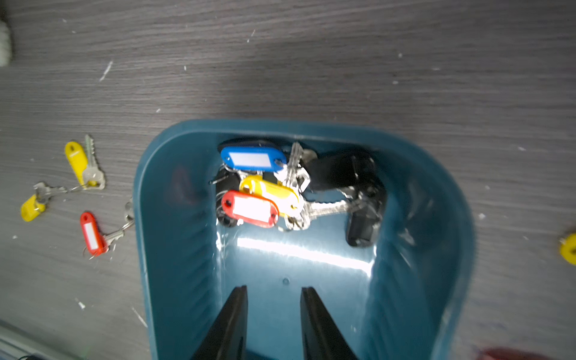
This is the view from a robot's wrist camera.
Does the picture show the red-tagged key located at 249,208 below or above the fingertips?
above

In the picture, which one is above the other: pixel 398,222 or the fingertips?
pixel 398,222

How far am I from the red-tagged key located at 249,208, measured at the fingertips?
65 mm

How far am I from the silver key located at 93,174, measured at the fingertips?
244 mm

